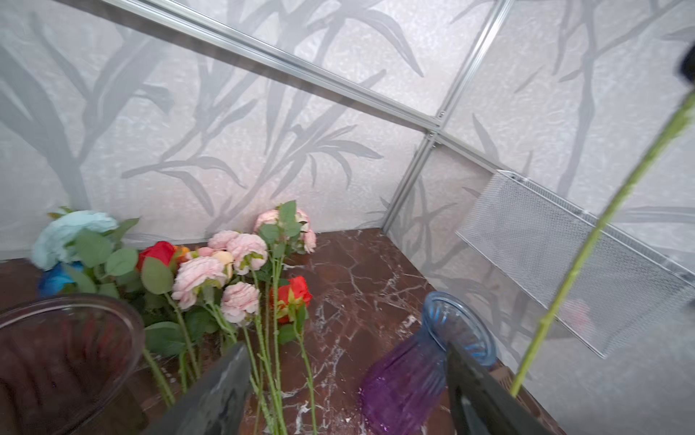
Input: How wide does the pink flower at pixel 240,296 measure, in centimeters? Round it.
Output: 6cm.
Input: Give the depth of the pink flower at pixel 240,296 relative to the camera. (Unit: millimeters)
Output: 397mm.
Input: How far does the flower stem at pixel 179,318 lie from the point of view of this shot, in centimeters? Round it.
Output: 35cm.
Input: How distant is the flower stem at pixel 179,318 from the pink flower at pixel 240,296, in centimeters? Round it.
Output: 8cm.
